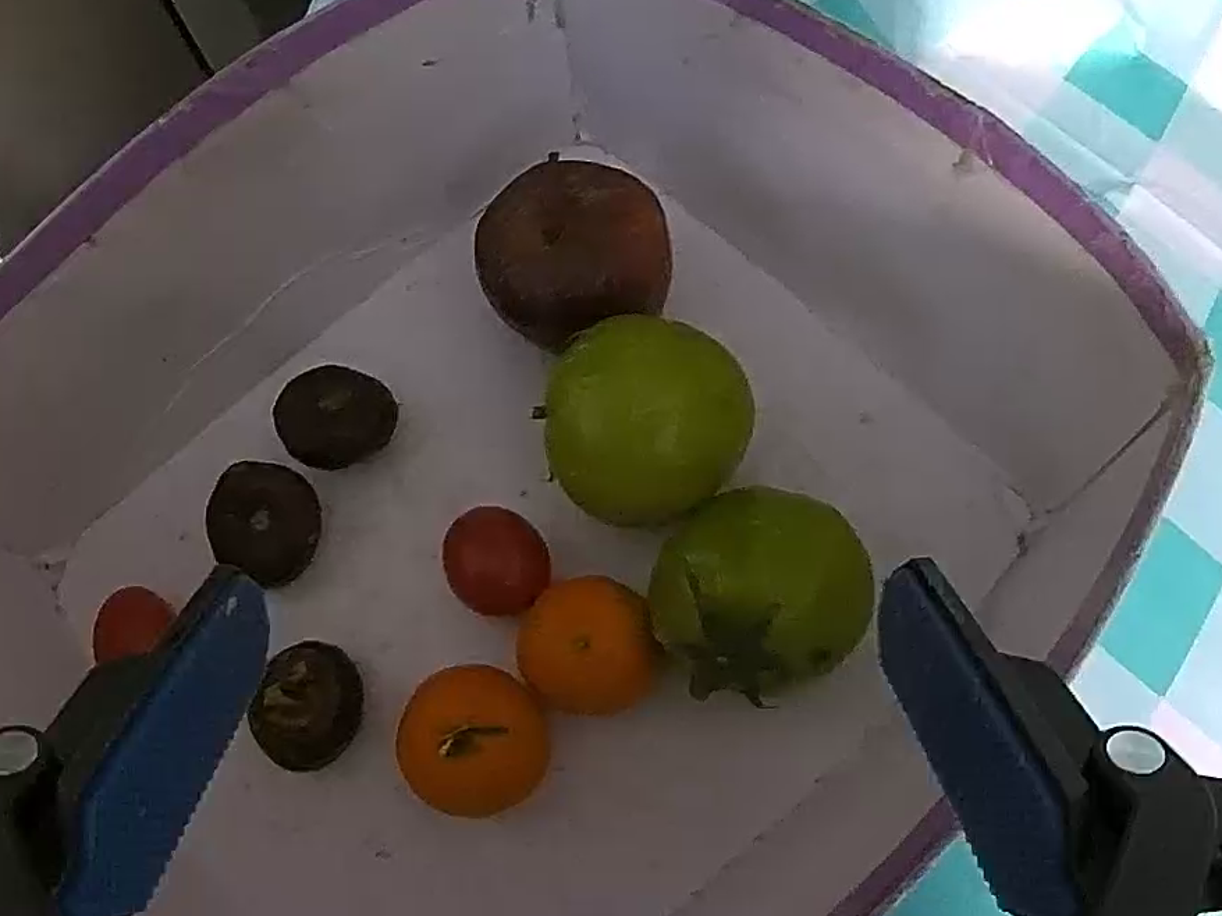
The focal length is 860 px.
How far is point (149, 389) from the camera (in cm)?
28.5
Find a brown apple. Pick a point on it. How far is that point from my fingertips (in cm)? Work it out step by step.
Where the fingertips would meet: pixel (578, 586), depth: about 12.9 cm
Brown apple: pixel (571, 254), depth: about 26.4 cm
Ahead = object depth - fingertip depth = 26.4 - 12.9 = 13.5 cm
Right of the fingertips: about -0.1 cm
Down from the fingertips: about -6.6 cm
Distance = sqrt(ahead^2 + right^2 + down^2) = sqrt(13.5^2 + (-0.1)^2 + (-6.6)^2) = 15.0 cm
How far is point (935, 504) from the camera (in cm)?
26.4
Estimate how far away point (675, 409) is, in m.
0.231
